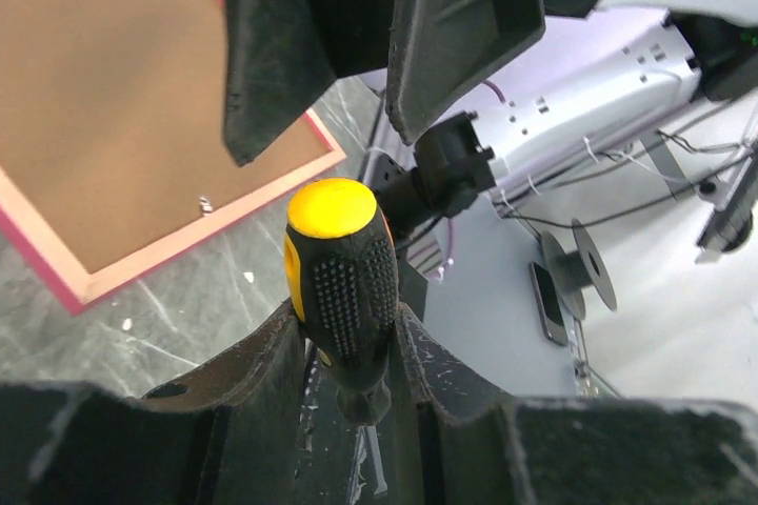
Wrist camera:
Question: Give the 3D distance separating the black-and-yellow screwdriver located at (341, 267) and the brown board located at (90, 76). Measure in centimetres. Answer in JSON.
Answer: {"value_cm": 35.1}

Question: Depth check: which is nearer the camera, the brown board or the black-and-yellow screwdriver? Answer in JSON.
Answer: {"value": "black-and-yellow screwdriver"}

Question: Width of the black-and-yellow screwdriver please. Measure in centimetres. Answer in JSON.
Answer: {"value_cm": 2.6}

